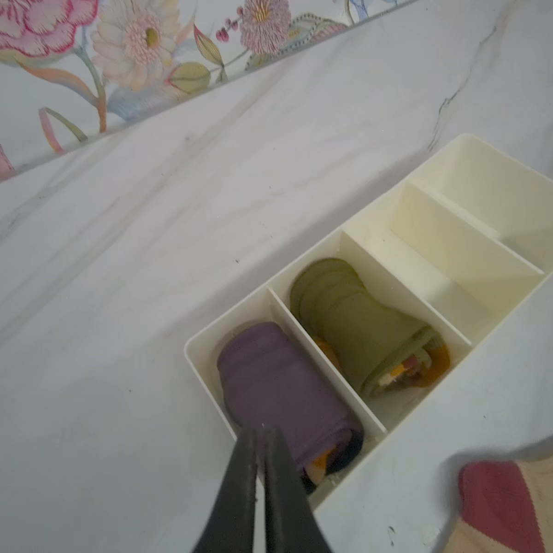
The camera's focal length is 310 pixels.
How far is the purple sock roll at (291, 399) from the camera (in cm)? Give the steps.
True size: about 4.8 cm
Endpoints: (262, 426), (320, 373)
Size in pixels = sqrt((320 - 262)^2 + (426 - 373)^2) = 79 px
Distance = focal length * true size / size in pixels = 310 * 4.8 / 79 = 18.8 cm
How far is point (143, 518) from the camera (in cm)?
22.4
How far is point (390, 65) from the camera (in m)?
0.444
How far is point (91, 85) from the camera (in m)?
0.441
